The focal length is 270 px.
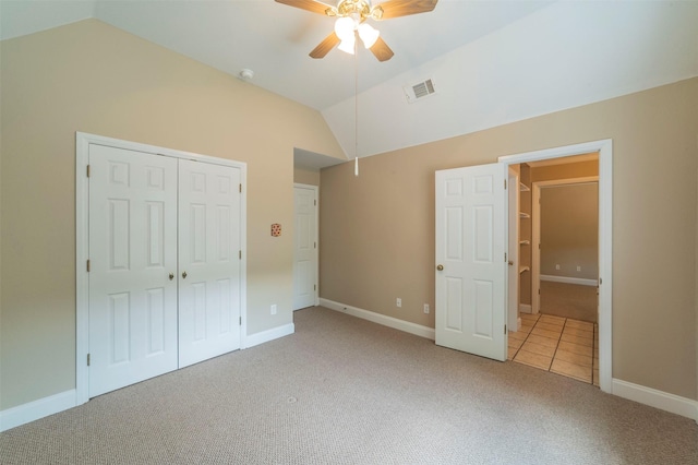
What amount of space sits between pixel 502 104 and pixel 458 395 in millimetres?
2812

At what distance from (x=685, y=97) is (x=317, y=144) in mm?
3543

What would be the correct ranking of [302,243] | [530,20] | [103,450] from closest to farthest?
[103,450] < [530,20] < [302,243]

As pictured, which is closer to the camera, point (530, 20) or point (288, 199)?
point (530, 20)

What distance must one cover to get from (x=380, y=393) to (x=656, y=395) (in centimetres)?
219

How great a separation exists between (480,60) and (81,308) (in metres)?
4.03

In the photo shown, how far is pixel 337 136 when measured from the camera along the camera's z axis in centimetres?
412

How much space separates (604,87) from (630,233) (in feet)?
4.12

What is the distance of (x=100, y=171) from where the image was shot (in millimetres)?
2229

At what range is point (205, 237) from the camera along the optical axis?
2.84 m

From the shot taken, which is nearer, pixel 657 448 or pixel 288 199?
pixel 657 448

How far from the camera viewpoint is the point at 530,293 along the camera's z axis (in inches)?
175

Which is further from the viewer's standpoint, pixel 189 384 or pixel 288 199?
pixel 288 199

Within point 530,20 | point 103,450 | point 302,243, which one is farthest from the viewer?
point 302,243

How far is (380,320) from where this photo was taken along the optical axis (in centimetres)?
402

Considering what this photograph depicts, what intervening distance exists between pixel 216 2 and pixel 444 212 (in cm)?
286

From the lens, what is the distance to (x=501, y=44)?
2.30m

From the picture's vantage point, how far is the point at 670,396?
208 cm

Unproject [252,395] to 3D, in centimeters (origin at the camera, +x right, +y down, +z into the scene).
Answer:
(-82, 139, 227)

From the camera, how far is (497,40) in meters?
2.29

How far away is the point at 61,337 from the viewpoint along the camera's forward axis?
6.77ft

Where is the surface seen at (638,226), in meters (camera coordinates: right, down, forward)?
(2.41, -0.05, 2.22)

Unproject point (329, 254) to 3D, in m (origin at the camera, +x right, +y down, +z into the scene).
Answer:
(-0.34, 0.40, 4.80)
